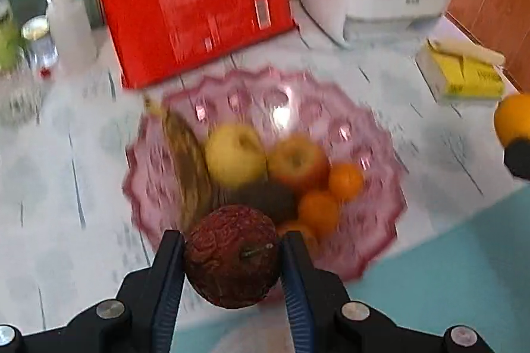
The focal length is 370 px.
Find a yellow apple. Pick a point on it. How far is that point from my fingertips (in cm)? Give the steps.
Where the fingertips would meet: pixel (225, 244), depth ≈ 13.1 cm
Yellow apple: pixel (235, 153), depth ≈ 36.3 cm
Ahead = object depth − fingertip depth = 36.3 − 13.1 = 23.2 cm
Right of the fingertips ≈ 0.9 cm
Down from the fingertips ≈ -3.2 cm
Total distance = √(ahead² + right² + down²) = √(23.2² + 0.9² + (-3.2)²) = 23.4 cm
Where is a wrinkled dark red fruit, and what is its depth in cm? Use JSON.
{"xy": [232, 258], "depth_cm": 10.5}
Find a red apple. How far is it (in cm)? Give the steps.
Pixel: (298, 161)
Edges: (272, 146), (326, 177)
Span in the image = √((326 − 272)² + (177 − 146)²) = 62 px
Real span ≈ 6.4 cm
Depth = focal length × real span / span in the image = 370 × 6.4 / 62 = 38.2 cm
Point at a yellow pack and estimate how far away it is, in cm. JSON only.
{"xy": [464, 74], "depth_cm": 46.7}
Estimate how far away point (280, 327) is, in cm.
31.7
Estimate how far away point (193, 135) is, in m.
0.377
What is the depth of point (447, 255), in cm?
35.6
